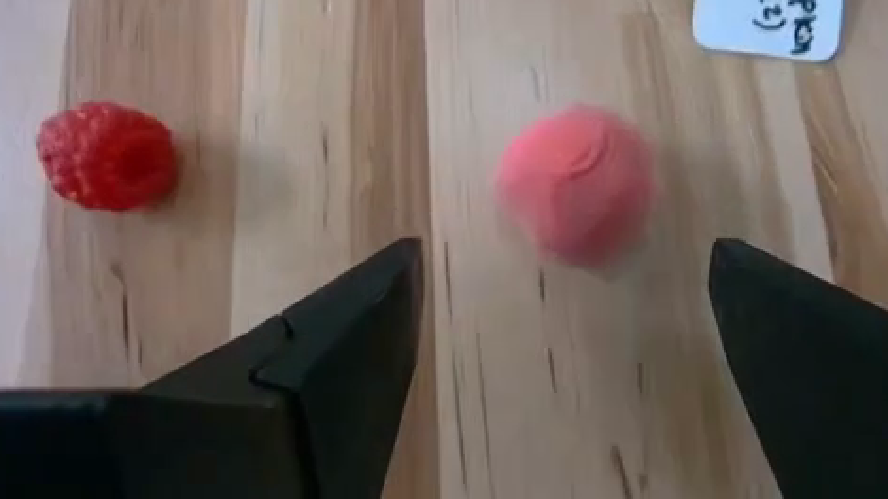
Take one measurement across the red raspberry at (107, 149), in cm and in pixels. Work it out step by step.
Physical size ≈ 2.2 cm
Edge pixels: (107, 103), (107, 210)
Apparent size = 210 − 103 = 107 px
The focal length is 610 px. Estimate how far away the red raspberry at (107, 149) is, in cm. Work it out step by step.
Depth = focal length × physical size / apparent size = 610 × 2.2 / 107 = 12.5 cm
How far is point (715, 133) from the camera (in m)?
0.146
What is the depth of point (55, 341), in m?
0.133
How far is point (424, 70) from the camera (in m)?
0.150
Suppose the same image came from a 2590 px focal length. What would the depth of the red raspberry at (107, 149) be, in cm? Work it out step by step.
Depth = focal length × physical size / apparent size = 2590 × 2.2 / 107 = 53.3 cm
